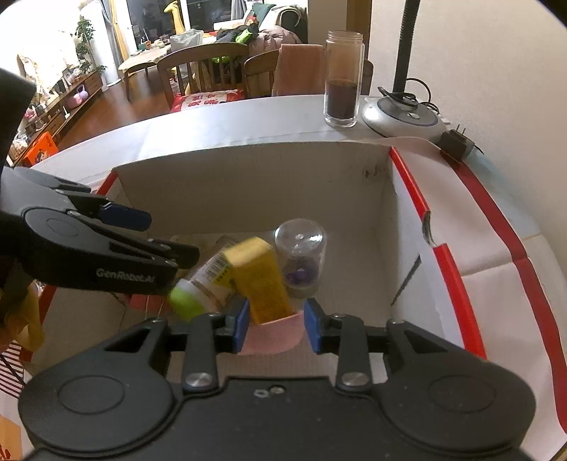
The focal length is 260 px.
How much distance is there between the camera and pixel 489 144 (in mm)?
413

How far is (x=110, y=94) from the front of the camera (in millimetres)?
2989

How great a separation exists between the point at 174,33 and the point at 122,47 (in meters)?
0.941

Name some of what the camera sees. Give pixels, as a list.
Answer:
- yellow box [260,280]
- clear dome container [301,259]

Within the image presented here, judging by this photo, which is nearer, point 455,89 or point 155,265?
point 155,265

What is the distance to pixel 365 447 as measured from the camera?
36 millimetres

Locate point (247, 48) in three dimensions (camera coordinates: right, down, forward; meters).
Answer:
(-0.140, -0.870, 0.947)

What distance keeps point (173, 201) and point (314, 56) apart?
2.598 feet

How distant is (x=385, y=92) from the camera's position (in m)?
0.455

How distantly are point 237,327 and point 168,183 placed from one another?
20.0 centimetres

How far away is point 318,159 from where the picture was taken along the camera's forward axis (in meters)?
0.230

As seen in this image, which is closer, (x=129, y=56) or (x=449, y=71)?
(x=449, y=71)

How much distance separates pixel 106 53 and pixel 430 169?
4989 mm

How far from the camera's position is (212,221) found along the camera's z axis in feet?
0.934

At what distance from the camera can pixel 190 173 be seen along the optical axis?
239 mm

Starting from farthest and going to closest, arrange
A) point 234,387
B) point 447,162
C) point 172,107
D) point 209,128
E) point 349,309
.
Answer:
1. point 172,107
2. point 209,128
3. point 447,162
4. point 349,309
5. point 234,387

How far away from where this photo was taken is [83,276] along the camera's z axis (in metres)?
0.087

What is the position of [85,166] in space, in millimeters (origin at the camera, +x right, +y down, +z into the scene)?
(-412, -162, 435)
